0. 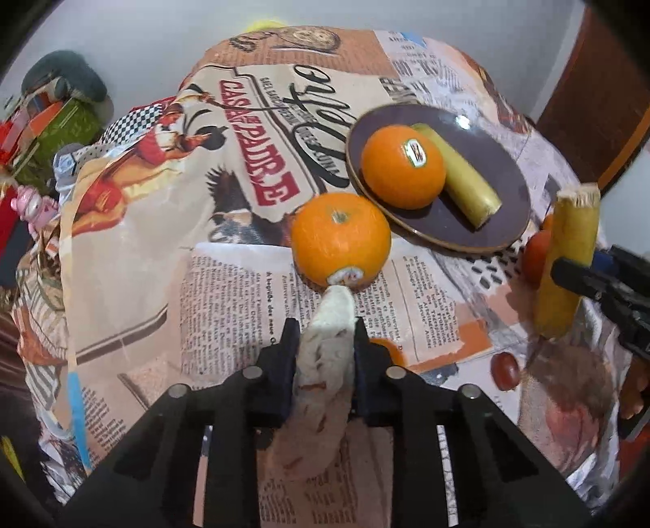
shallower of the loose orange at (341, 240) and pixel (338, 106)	The loose orange at (341, 240)
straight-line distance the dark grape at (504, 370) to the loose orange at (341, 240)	13.9 centimeters
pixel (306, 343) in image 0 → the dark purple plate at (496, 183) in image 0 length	24.8 centimeters
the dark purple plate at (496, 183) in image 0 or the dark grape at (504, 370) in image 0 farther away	The dark purple plate
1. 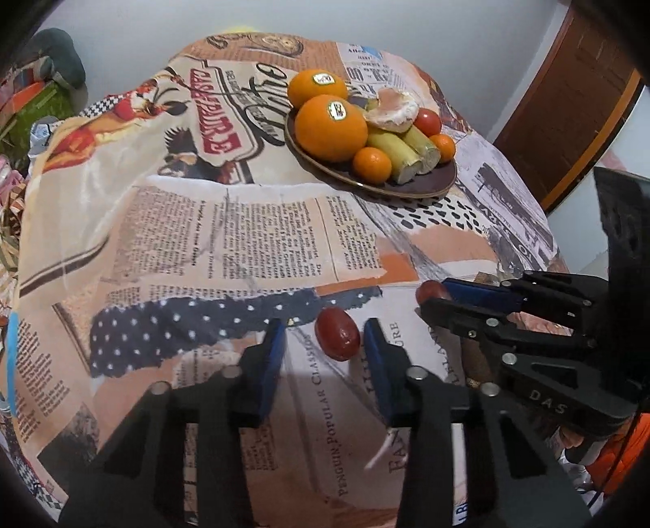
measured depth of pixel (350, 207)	19.2 centimeters
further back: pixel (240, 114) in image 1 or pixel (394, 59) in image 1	Pixel (394, 59) in image 1
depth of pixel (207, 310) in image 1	12.0 centimeters
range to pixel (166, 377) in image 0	13.8 centimeters
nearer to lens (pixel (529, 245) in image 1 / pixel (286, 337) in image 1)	Pixel (286, 337) in image 1
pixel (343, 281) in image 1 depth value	15.6 centimeters
